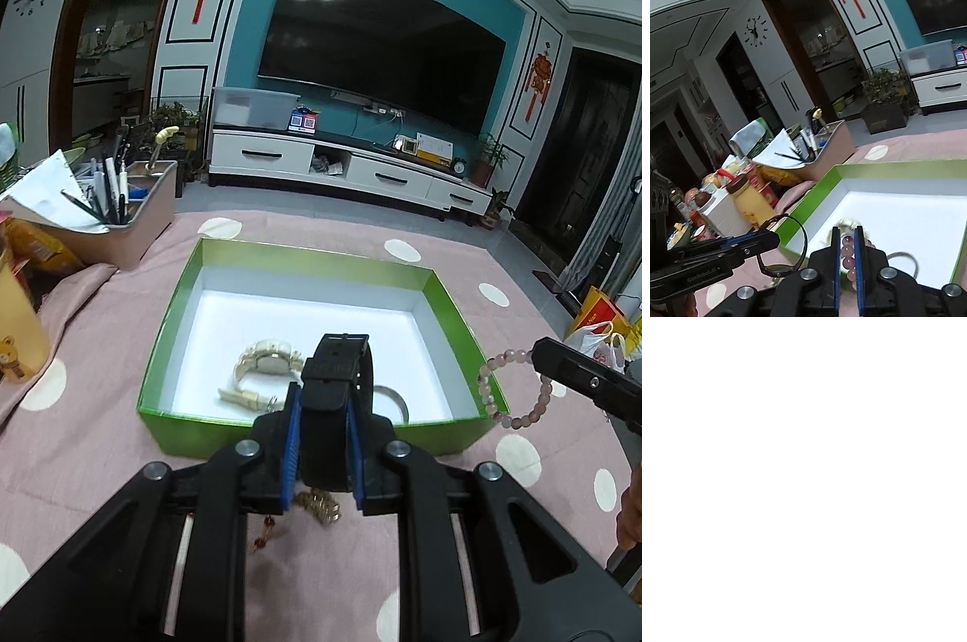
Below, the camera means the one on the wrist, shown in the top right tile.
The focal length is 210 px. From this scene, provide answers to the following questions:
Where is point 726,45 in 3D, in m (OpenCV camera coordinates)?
(-1.539, -2.018, 3.121)

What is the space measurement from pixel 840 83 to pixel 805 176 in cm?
322.6

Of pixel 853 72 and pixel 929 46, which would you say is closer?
pixel 929 46

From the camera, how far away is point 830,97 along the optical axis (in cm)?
326.3

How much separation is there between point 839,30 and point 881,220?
4227 mm

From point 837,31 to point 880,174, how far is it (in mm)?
4176

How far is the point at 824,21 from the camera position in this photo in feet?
11.912

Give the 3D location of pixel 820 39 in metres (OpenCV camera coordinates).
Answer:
(0.133, -2.506, 3.895)

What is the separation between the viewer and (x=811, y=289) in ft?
0.226

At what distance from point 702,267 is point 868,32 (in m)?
2.264

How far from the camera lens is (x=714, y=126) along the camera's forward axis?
13.245 ft

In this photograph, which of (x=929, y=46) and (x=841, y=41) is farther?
(x=841, y=41)

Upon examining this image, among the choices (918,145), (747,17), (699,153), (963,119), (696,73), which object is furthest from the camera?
(699,153)

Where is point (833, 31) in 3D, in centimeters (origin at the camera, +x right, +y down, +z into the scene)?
(38.0, -260.1, 365.1)

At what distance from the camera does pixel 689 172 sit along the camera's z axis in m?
4.387

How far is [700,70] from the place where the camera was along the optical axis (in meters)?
3.288

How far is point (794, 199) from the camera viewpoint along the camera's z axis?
52.8 centimetres

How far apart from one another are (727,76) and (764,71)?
1.178 m

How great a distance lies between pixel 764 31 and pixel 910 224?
308.2 centimetres

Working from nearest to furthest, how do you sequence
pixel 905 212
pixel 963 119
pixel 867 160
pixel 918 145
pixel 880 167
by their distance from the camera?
1. pixel 905 212
2. pixel 880 167
3. pixel 918 145
4. pixel 867 160
5. pixel 963 119

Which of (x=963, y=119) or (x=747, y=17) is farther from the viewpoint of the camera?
(x=747, y=17)

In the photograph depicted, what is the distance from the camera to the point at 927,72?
4.719 feet

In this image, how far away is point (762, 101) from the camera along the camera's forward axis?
429.3cm
